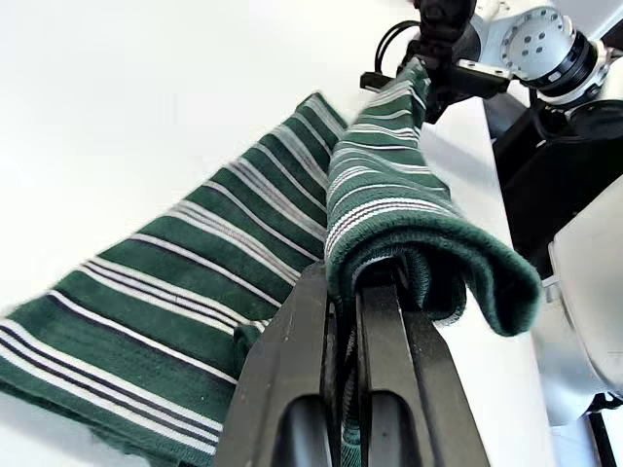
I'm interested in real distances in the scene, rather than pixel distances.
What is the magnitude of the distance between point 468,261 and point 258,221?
147 mm

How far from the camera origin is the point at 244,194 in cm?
19.9

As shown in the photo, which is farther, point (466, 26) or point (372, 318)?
point (466, 26)

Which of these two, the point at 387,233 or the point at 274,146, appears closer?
the point at 387,233

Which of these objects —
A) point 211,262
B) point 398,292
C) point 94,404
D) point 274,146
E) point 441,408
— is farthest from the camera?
point 274,146

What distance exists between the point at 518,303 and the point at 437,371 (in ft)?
0.106

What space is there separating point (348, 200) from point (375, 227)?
18mm

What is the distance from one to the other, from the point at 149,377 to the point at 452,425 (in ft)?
0.386

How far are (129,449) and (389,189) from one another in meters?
0.135

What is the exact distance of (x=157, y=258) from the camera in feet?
0.496

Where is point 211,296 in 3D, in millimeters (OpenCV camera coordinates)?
(-57, 24, 150)

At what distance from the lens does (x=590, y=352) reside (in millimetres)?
281

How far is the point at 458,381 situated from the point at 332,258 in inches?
1.40

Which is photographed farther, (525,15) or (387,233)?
(525,15)

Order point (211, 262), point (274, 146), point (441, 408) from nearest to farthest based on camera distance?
point (441, 408), point (211, 262), point (274, 146)

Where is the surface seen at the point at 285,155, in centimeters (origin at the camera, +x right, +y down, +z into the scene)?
(-3.0, -7.6, 23.5)

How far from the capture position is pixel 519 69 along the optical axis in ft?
0.971

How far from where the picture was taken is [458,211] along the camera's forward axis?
72mm

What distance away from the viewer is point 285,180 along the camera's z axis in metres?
0.223

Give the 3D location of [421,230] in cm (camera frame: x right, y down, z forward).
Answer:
(2.2, -0.4, 6.7)

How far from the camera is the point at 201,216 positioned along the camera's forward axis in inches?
6.87

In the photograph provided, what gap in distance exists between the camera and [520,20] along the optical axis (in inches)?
10.59

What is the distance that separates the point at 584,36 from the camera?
0.955ft
